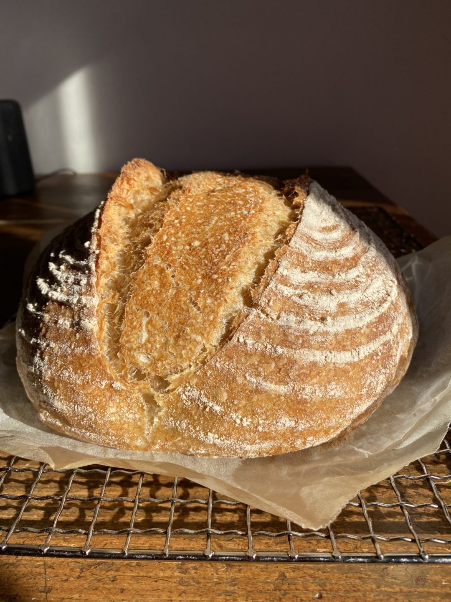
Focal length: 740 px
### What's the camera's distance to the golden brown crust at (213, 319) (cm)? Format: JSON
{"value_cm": 40}

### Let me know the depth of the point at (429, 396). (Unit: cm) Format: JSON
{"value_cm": 44}

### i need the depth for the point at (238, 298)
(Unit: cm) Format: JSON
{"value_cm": 41}

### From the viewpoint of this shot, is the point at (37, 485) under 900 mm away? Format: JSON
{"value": true}

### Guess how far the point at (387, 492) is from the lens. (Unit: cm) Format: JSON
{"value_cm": 40}

